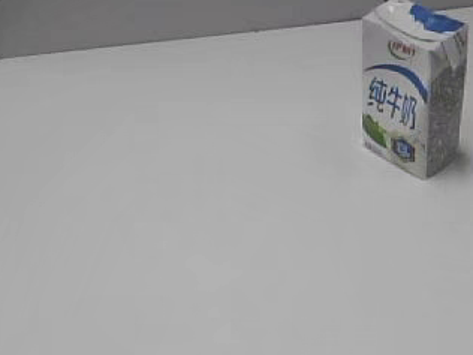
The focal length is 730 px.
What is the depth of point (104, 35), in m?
0.669
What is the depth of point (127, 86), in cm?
63.2
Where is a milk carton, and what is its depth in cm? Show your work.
Location: (413, 47)
Edge pixels: (414, 3), (414, 174)
Span in the image = 174 - 3 = 171 px
Physical span ≈ 11.1 cm
Distance = focal length × physical span / span in the image = 730 × 11.1 / 171 = 47.4 cm
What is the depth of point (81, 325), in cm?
44.5
